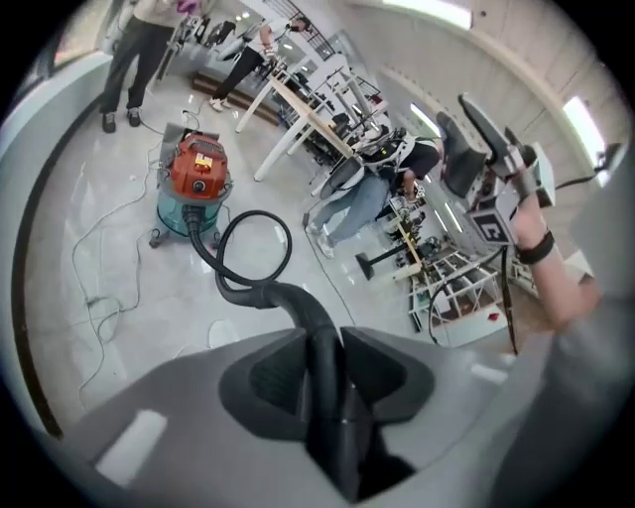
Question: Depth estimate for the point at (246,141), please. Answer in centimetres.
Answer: Approximately 141 cm.

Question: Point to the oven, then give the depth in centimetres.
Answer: There isn't an oven in this view.

